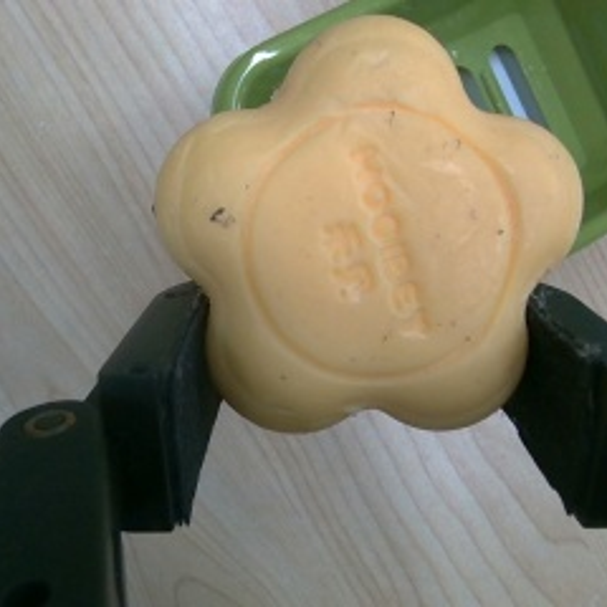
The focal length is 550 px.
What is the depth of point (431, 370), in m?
0.067
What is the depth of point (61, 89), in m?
0.168
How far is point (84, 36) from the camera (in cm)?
16.9
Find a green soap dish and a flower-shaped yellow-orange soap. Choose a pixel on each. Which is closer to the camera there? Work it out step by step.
Green soap dish: at (557, 61), depth ≈ 17.4 cm
Flower-shaped yellow-orange soap: at (370, 206), depth ≈ 6.3 cm
Compare the depths: 6.3 < 17.4
Closer: flower-shaped yellow-orange soap
